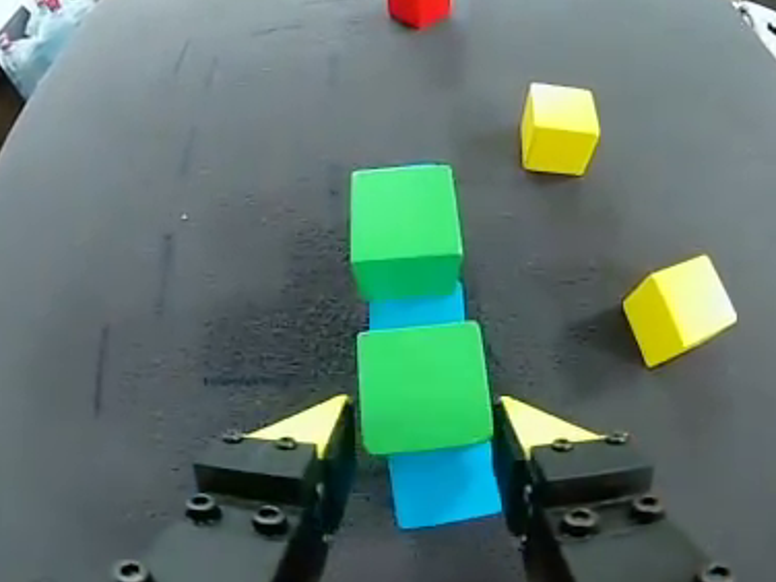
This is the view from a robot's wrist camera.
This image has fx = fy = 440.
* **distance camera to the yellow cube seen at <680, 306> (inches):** 5.3
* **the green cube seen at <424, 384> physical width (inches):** 1.2
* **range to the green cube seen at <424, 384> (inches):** 3.8
